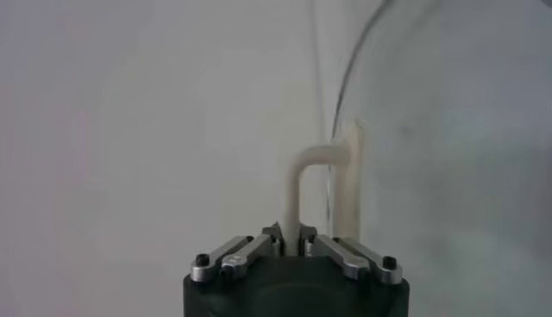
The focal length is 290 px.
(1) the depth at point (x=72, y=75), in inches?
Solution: 19.2 in
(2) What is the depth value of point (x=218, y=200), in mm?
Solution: 511 mm
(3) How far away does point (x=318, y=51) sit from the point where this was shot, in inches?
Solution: 20.3 in
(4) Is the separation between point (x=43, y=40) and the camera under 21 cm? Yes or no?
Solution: no
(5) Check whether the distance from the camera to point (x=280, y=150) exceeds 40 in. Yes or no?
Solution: no
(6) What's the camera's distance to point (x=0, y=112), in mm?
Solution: 478 mm
